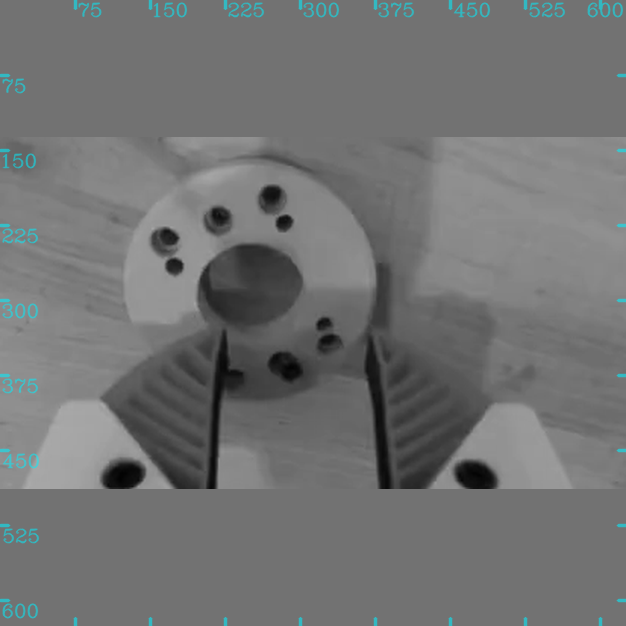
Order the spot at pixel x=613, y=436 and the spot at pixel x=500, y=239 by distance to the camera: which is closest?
Looks like the spot at pixel x=500, y=239.
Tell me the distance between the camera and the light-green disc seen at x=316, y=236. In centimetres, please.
Estimated at 19.3 cm.
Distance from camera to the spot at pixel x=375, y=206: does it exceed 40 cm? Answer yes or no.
No.
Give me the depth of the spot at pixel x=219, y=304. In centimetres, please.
Depth: 21.7 cm.
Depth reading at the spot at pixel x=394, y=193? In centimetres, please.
Around 21.1 cm.
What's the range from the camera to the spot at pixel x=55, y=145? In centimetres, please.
19.1 cm from the camera.
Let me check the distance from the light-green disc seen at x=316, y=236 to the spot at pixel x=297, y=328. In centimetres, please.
Estimated: 3.5 cm.
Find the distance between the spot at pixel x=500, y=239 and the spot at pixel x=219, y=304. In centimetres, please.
Roughly 11.4 cm in a straight line.
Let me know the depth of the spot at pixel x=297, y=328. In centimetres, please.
I'd estimate 20.6 cm.
